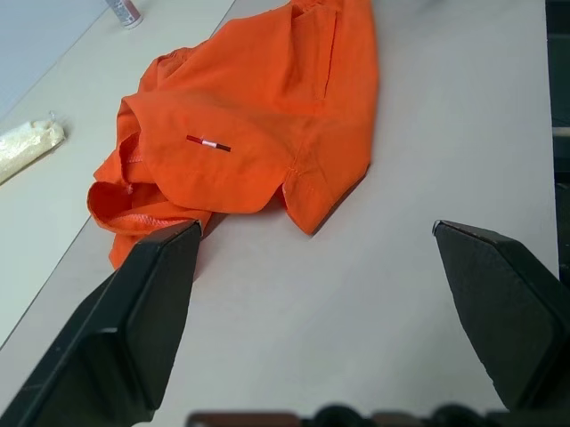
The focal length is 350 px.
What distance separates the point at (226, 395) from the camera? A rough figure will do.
~19 cm
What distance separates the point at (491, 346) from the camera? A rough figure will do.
~8 cm
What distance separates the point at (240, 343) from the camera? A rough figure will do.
~20 cm
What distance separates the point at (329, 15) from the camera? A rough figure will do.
~33 cm
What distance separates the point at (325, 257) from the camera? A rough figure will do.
~22 cm
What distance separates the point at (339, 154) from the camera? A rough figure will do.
~24 cm
